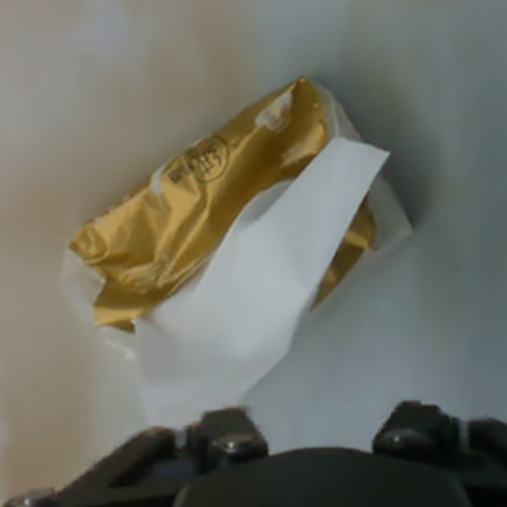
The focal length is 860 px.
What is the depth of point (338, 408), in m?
0.42
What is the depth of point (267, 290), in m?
0.31
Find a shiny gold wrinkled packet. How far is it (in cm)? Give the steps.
Pixel: (149, 243)
Opposite edges: (104, 282), (324, 91)
Apparent size = sqrt((324 - 104)**2 + (282 - 91)**2) = 291 px
Real size ~ 13.4 cm
Distance = focal length * real size / apparent size = 860 * 13.4 / 291 = 39.6 cm
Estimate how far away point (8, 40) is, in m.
0.41
